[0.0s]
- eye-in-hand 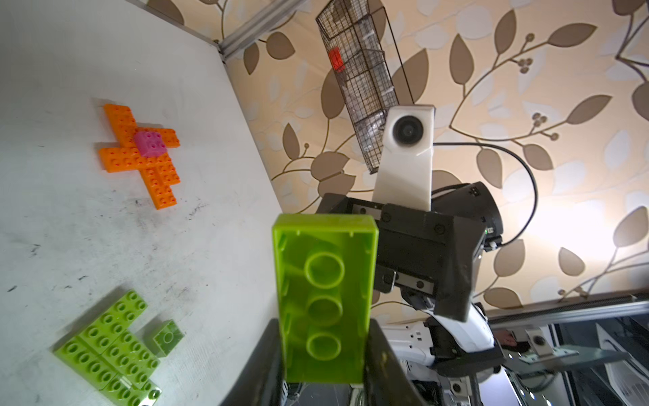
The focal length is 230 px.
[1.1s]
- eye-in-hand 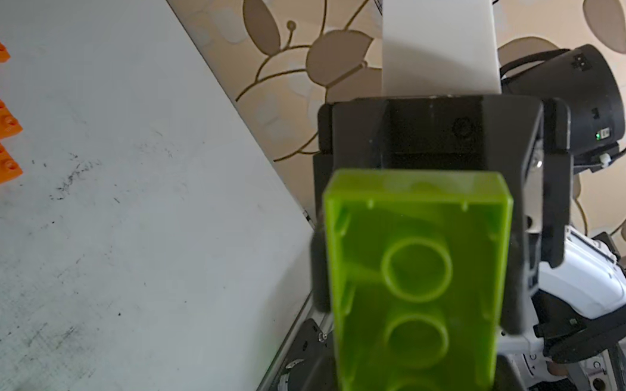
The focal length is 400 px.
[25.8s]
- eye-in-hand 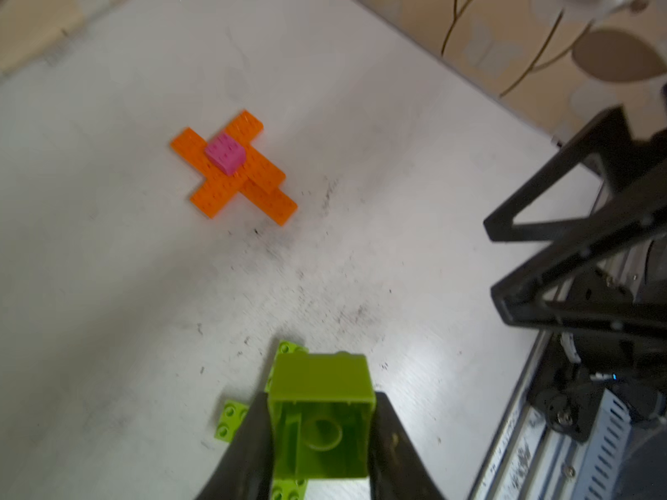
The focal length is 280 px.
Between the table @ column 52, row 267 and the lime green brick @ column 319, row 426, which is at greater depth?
I'd go with the table.
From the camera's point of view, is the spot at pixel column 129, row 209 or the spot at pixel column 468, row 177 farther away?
The more distant is the spot at pixel column 468, row 177.
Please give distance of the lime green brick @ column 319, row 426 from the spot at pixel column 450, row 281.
29.9 centimetres
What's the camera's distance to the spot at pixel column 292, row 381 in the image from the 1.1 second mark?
Roughly 55.8 centimetres from the viewpoint.
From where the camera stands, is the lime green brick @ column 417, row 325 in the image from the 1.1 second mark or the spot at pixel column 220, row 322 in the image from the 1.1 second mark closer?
The lime green brick @ column 417, row 325 in the image from the 1.1 second mark is closer.
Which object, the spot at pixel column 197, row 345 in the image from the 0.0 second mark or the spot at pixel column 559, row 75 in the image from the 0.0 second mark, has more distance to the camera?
The spot at pixel column 559, row 75 in the image from the 0.0 second mark is farther.
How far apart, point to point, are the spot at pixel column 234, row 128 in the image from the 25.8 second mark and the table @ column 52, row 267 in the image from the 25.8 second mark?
~24.1 centimetres
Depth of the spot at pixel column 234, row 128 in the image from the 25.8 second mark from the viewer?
Looks like 33.7 centimetres.
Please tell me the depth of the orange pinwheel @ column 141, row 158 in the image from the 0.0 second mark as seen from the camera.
It's 35.5 centimetres away.
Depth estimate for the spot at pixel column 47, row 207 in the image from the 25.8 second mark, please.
Roughly 29.6 centimetres.
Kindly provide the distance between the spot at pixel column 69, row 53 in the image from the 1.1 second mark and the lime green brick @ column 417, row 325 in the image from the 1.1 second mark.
Roughly 55.1 centimetres in a straight line.
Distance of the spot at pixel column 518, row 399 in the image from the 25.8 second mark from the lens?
Approximately 32.3 centimetres.
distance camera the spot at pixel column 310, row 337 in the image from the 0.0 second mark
Somewhere near 7.7 centimetres.
